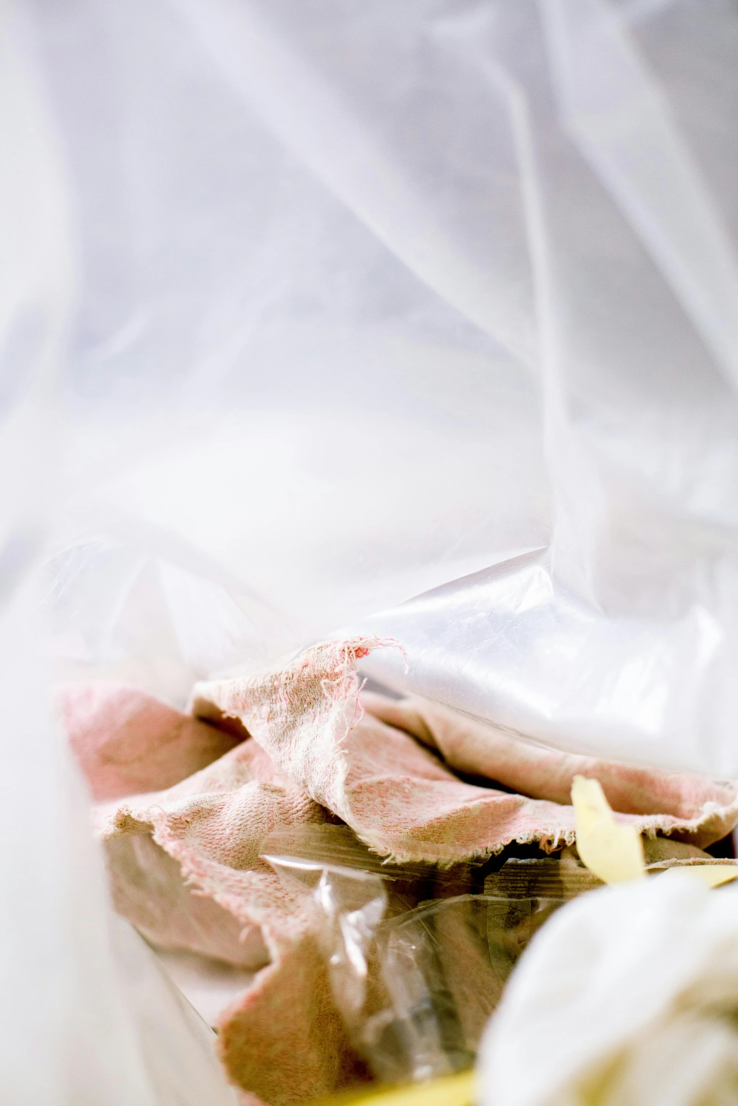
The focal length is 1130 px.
The distance separating the stained pink fabric at [237, 915] and the yellow peel fragment at [604, 836] is roughly 12 centimeters.
The distance between the lens and the stained pink fabric at [237, 915] is 36 centimeters.
The clear plastic wrapper at [418, 942] is at a depth of 38 centimeters.
A straight line from the clear plastic wrapper at [418, 942] to point [477, 823] would be 7 centimeters long.
Point [452, 388] and point [210, 474] are 9 centimeters apart.
The camera depth at the yellow peel fragment at [604, 836] is 32 centimeters.
Point [628, 457] and point [477, 823] differ in depth, and the closer of them is point [628, 457].
From the viewpoint of this photo, point [210, 474] is 41 centimeters away.
